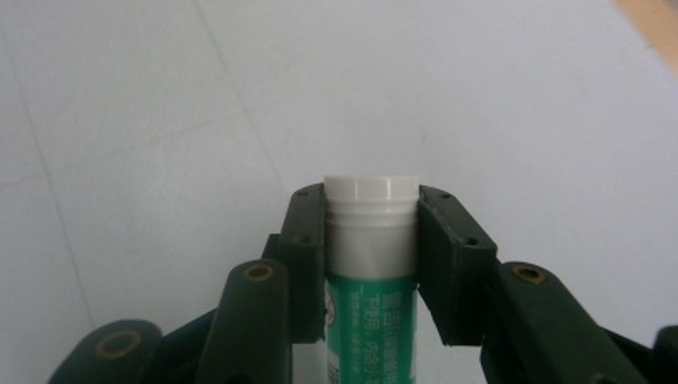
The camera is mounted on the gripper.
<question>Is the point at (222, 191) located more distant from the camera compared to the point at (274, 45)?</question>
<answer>no</answer>
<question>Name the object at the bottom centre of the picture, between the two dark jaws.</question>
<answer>It is a green tube with a white cap.</answer>
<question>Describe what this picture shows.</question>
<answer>A black gripper holds a green tube with a white cap in front of a plain white surface marked with faint lines.</answer>
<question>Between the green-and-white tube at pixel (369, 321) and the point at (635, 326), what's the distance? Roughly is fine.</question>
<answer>around 19 centimetres</answer>
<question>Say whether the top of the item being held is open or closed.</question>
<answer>It is closed.</answer>
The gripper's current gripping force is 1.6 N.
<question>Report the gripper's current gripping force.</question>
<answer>The gripping force is 1.6 N.</answer>
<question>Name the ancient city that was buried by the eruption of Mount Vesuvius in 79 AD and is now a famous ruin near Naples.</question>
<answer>The city was Pompeii.</answer>
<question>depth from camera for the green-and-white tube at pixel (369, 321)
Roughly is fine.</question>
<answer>around 9 centimetres</answer>
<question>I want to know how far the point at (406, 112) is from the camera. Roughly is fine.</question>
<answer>around 21 centimetres</answer>
